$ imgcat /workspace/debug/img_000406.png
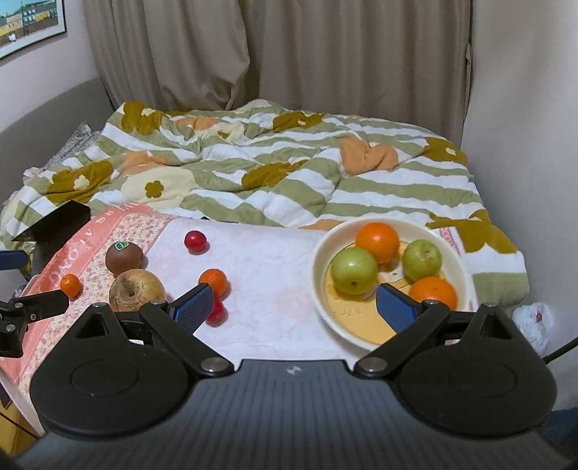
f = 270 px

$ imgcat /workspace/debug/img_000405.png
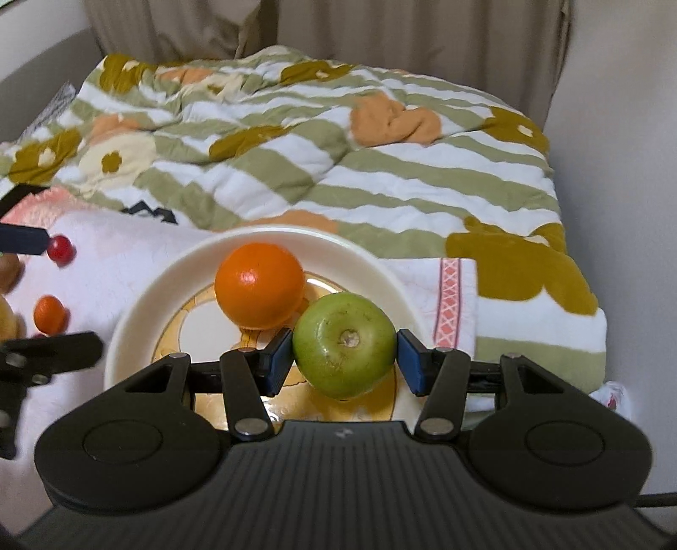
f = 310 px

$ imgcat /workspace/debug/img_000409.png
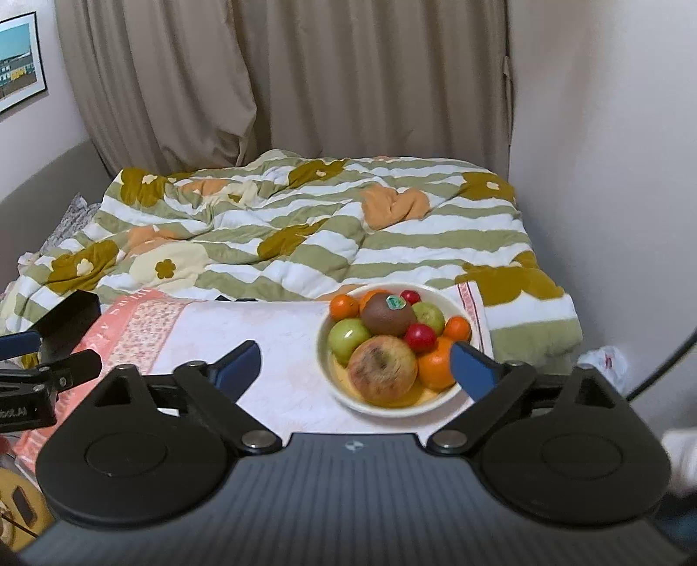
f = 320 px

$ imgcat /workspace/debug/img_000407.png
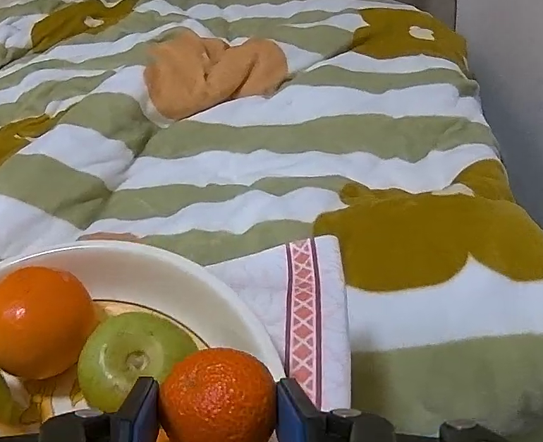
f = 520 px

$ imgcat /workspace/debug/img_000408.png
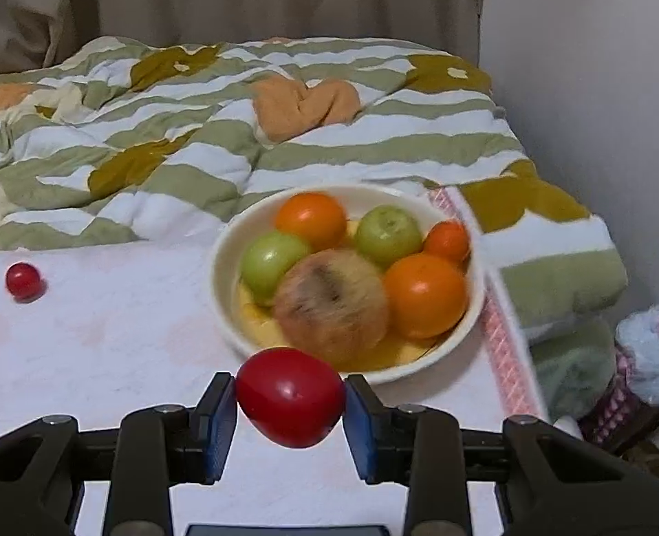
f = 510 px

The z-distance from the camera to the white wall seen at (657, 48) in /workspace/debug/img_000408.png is 62.5 cm.
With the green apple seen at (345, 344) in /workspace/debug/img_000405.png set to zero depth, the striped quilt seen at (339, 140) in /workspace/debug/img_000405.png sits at 50.5 cm.
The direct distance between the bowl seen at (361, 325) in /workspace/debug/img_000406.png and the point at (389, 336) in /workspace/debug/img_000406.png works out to 3.4 cm.
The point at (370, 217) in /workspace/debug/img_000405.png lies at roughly 47.6 cm from the camera.
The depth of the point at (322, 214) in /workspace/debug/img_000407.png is 49.3 cm.
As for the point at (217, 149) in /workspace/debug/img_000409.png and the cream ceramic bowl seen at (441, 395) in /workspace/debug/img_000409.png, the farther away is the point at (217, 149) in /workspace/debug/img_000409.png.
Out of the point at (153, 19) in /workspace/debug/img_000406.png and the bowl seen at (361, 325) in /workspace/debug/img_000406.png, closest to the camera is the bowl seen at (361, 325) in /workspace/debug/img_000406.png.
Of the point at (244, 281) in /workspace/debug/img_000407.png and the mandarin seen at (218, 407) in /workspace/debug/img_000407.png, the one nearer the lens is the mandarin seen at (218, 407) in /workspace/debug/img_000407.png.
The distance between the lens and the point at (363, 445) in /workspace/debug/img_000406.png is 3.2 cm.
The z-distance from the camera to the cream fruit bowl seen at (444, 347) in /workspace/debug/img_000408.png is 31.1 cm.
